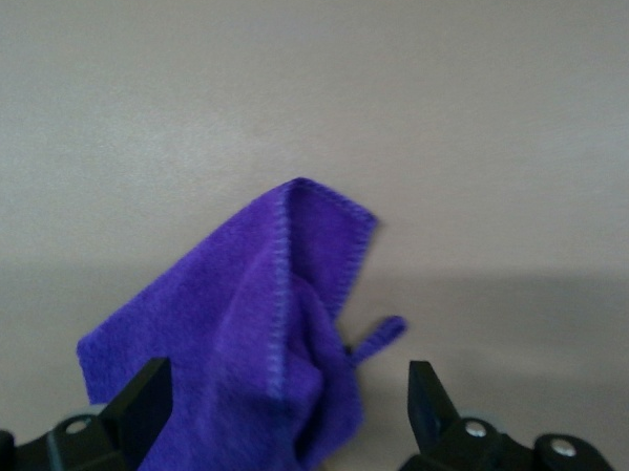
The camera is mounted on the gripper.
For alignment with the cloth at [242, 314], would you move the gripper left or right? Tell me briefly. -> Left for the cloth.
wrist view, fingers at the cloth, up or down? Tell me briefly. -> Nudge it up.
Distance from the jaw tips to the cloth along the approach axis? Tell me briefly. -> Around 1.2 cm to go.
